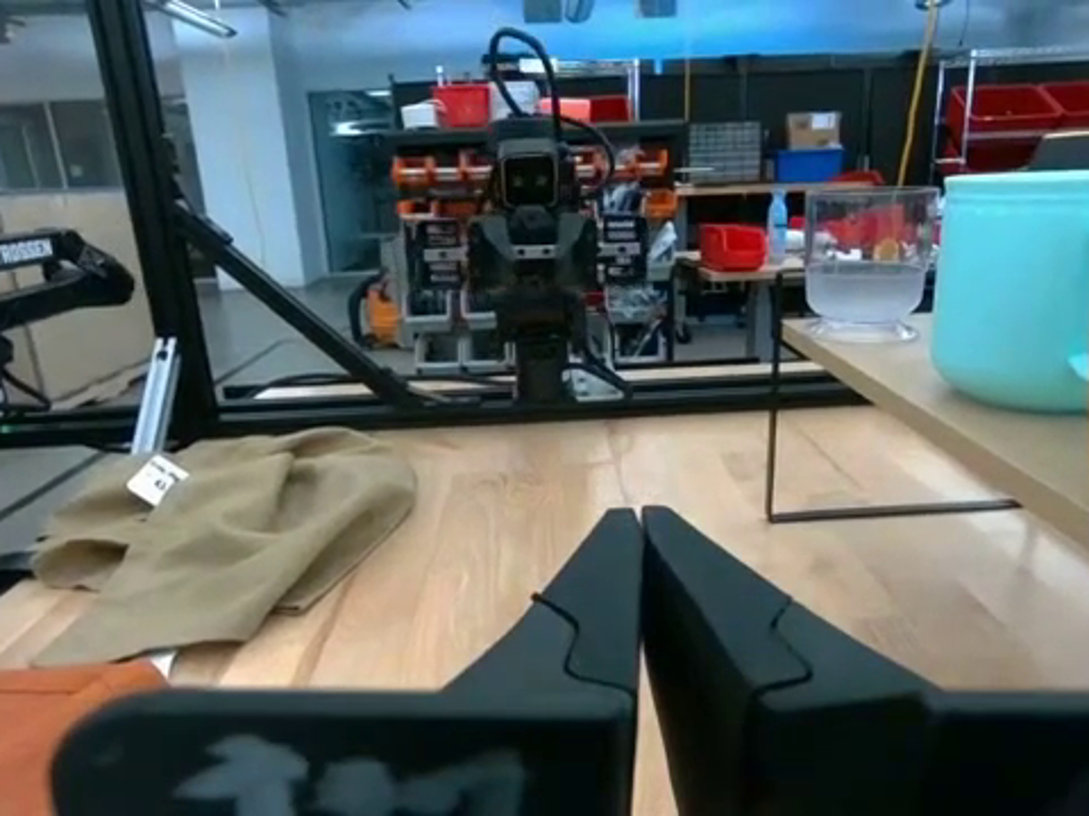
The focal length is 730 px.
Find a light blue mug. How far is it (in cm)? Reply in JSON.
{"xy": [1022, 216], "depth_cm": 26.8}
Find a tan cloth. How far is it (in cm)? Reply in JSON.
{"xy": [291, 502], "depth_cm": 55.3}
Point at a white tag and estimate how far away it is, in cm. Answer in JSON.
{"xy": [159, 474], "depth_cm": 59.0}
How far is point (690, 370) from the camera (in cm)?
89.5
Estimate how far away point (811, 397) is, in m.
0.76
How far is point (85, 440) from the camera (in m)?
0.75
